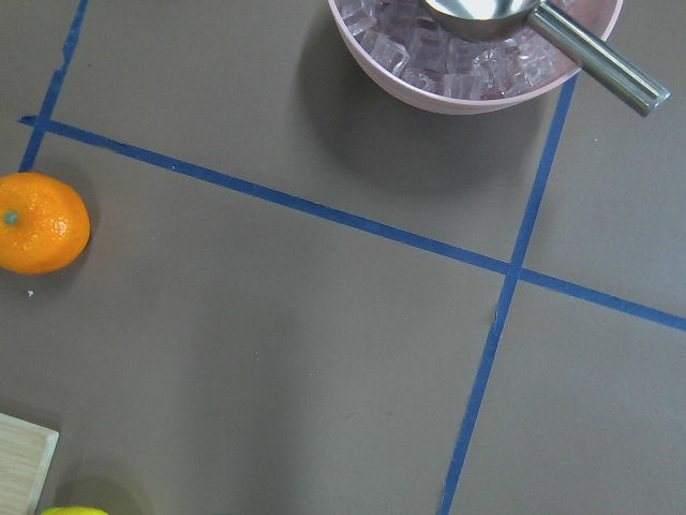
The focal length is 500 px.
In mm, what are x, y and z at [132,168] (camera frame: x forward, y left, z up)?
(401, 171, 70)

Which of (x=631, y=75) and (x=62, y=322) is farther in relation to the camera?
(x=62, y=322)

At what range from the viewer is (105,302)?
39.5 centimetres

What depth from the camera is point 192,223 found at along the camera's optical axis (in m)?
0.400

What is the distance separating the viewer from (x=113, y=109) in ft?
1.321

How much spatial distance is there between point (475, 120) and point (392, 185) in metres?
0.088

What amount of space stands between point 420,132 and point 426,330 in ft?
0.532

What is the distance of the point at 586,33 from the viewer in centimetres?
30.4

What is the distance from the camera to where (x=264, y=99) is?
1.333 feet

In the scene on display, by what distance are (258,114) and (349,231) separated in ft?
0.398

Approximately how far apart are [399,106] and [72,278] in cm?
29.8

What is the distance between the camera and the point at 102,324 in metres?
0.394

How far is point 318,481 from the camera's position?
15.41 inches

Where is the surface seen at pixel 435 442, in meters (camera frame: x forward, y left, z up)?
(0.395, -0.073, -0.149)

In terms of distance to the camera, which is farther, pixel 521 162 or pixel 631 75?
pixel 521 162

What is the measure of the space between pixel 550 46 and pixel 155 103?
0.305m

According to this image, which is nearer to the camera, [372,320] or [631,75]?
[631,75]

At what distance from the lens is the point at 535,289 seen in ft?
1.322

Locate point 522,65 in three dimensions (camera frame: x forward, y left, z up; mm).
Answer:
(354, -127, 136)

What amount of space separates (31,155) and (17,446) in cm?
23.1

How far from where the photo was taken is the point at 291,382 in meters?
0.395
